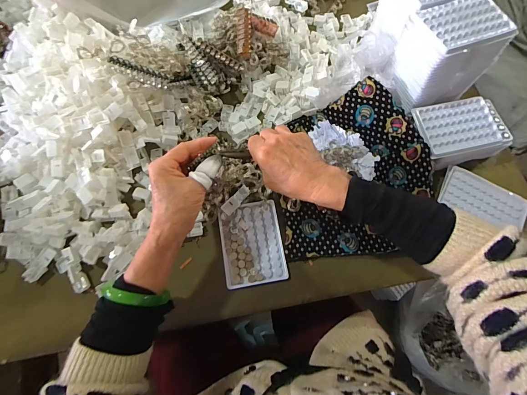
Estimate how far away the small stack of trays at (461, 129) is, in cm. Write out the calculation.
Edge pixels: (424, 141), (503, 121)
Physical size: about 14.0 cm
Size in pixels = sqrt((503 - 424)^2 + (141 - 121)^2) = 81 px
Focal length: about 290 px
Depth = focal length * physical size / size in pixels = 290 * 14.0 / 81 = 50.1 cm
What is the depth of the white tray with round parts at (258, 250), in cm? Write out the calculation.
Edge pixels: (245, 203), (260, 284)
Physical size: about 13.1 cm
Size in pixels = sqrt((260 - 245)^2 + (284 - 203)^2) = 82 px
Depth = focal length * physical size / size in pixels = 290 * 13.1 / 82 = 46.3 cm
